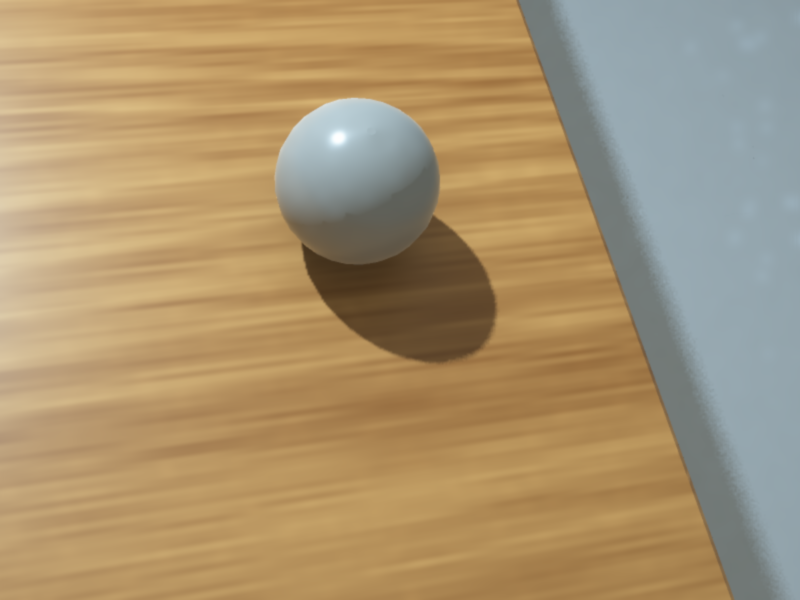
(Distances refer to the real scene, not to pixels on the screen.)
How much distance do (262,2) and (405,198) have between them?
10.5 cm

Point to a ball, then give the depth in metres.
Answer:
[357,181], 0.281 metres

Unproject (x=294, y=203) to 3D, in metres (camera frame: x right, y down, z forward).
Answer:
(-0.026, -0.024, 0.289)

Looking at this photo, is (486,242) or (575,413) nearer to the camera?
(575,413)

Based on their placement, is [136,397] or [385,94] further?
[385,94]

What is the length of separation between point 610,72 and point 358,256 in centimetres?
103.6

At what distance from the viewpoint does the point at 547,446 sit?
29.9 centimetres

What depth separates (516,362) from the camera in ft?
1.017

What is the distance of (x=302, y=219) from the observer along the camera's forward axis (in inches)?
11.40

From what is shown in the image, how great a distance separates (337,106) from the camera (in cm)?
29.2

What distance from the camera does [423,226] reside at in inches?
11.72

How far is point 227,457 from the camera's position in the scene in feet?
0.925

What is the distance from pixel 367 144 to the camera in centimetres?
28.3

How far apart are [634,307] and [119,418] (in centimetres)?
89.5

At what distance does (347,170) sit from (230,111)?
0.067 meters

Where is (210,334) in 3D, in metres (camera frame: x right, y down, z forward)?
(-0.048, 0.009, 0.297)

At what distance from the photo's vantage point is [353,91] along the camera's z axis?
34.5cm

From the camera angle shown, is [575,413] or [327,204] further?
[575,413]
